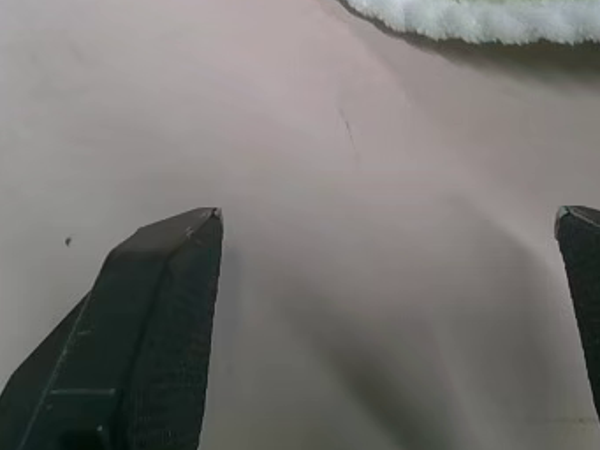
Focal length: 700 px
The distance between the camera and the spot at [493, 160] comes out to 13 cm.
Relative to the camera, the spot at [164, 41] is deeper than the spot at [599, 343] by 5 cm.
The spot at [398, 0] has a depth from the camera of 14 cm.
From the lens, the spot at [296, 371] is about 11 cm away.
The direct distance between the spot at [164, 41] and the spot at [599, 343] works out to 10 cm.
